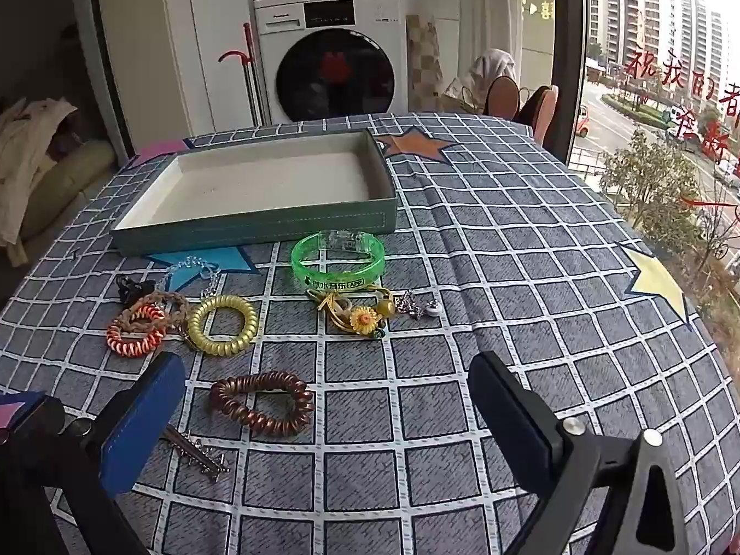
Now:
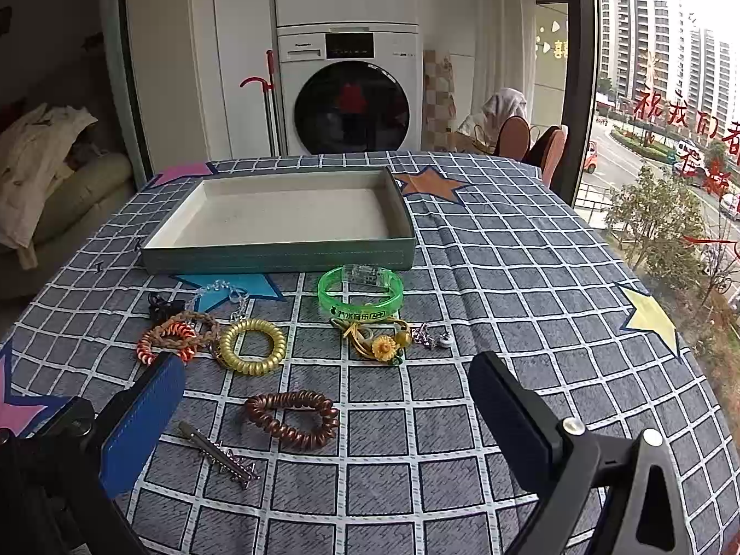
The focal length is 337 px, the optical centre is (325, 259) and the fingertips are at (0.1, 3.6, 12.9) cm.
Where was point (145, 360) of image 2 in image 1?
[114, 346]
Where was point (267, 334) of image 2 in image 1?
[238, 310]
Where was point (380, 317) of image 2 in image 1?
[360, 286]
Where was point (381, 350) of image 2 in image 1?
[360, 322]
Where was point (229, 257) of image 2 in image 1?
[202, 232]
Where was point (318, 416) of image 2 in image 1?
[291, 400]
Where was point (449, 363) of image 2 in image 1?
[438, 335]
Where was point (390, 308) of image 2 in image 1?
[370, 274]
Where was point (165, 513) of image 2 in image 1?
[136, 510]
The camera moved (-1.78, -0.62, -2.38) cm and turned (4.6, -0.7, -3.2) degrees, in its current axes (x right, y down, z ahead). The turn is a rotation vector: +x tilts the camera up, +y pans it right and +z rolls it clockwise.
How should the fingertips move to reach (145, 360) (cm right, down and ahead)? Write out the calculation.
Match in image 1: (114, 346)
Lens distortion: too large to triangulate
Estimated depth ≈ 23.6 cm
Right of the camera ≈ -14.5 cm
Down from the camera ≈ 8.2 cm
Offset = (right, down, depth) − fingertips = (-14.5, 8.2, 23.6) − (0.1, 3.6, 12.9) = (-14.6, 4.6, 10.7) cm
Between the fingers? no
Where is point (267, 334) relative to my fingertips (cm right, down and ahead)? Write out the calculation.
Match in image 1: (238, 310)
Lens distortion: small
Corrected for the turn = (238, 310) rotated by (-4.6, 0.7, 3.2) degrees = (238, 333)
Shift in x = 238 − 267 = -29 px
Pixels from centre = 238 − 325 = -87 px
Depth = (focal length × move right − pixels from centre × move ahead) / shift = (337 × (-1.78) − (-87) × (-2.38)) / (-29) = (-599.86 − 207.06) / (-29) = -806.92 / (-29) = 27.8 cm
Right of the camera ≈ -4.9 cm
Down from the camera ≈ 6.4 cm
Offset = (right, down, depth) − fingertips = (-4.9, 6.4, 27.8) − (0.1, 3.6, 12.9) = (-5.0, 2.8, 14.9) cm
Between the fingers? no
